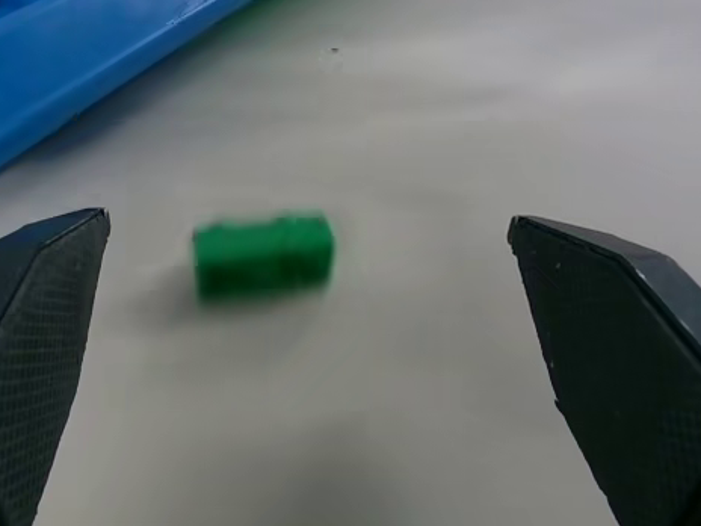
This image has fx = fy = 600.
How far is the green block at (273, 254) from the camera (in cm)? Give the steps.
Real size ~ 3.1 cm
Edge pixels: (195, 262), (332, 248)
Apparent size = sqrt((332 - 195)**2 + (262 - 248)**2) = 138 px
Distance = focal length * real size / apparent size = 600 * 3.1 / 138 = 13.5 cm
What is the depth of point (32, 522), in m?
0.069
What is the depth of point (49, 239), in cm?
7.7
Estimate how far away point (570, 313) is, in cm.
8.2
